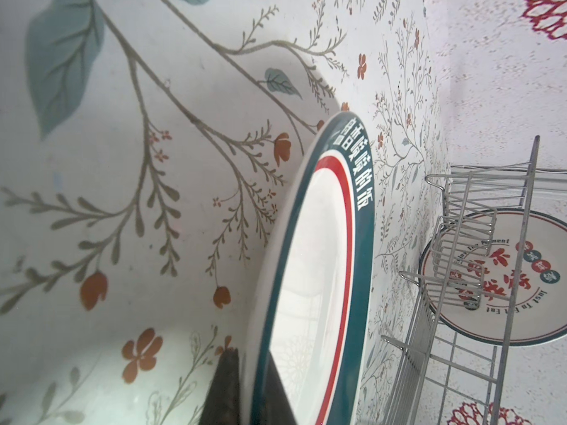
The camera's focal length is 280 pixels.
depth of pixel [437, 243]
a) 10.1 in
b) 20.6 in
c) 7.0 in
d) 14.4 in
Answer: b
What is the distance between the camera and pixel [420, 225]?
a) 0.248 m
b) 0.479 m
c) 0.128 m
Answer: b
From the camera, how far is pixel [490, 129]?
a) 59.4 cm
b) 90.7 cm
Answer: a
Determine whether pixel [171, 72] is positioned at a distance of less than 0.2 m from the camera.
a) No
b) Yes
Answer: b
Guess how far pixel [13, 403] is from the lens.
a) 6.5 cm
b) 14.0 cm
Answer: a
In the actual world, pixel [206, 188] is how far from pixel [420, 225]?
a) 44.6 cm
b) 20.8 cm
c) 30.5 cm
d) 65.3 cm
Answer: a
